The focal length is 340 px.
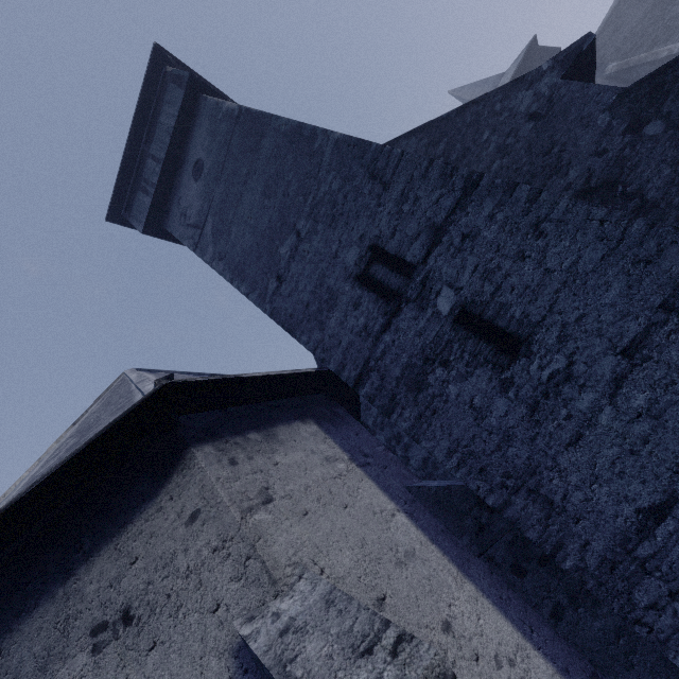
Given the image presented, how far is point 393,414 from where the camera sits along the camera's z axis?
479 centimetres

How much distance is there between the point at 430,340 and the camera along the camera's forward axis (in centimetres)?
450

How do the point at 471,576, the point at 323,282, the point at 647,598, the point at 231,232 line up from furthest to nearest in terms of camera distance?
the point at 231,232, the point at 323,282, the point at 471,576, the point at 647,598

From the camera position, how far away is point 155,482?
12.0 feet

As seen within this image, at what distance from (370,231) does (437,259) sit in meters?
1.17

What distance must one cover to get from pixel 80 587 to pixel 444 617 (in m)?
3.51

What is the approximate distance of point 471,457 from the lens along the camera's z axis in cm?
414

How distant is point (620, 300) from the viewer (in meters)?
3.35

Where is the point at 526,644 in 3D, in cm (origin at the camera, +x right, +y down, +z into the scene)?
(195, 317, 353)

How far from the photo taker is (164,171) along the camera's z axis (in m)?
8.35

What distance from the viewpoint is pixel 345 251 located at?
5.36 metres

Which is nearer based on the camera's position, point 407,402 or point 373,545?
point 373,545

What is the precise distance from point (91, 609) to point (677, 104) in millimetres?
9203

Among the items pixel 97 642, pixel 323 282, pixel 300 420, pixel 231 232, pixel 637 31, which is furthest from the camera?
pixel 637 31

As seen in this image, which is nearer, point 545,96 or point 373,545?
point 373,545

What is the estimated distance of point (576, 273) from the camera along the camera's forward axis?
357 cm

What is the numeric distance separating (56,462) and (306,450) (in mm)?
3537

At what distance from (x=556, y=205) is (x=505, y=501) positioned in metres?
3.36

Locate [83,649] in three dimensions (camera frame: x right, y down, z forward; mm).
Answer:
(-2205, 2671, 2922)

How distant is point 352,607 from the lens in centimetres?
248

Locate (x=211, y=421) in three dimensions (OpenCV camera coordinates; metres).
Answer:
(-1.63, 1.05, 4.32)

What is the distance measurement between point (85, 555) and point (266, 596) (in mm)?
1951

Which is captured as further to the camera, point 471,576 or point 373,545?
point 471,576
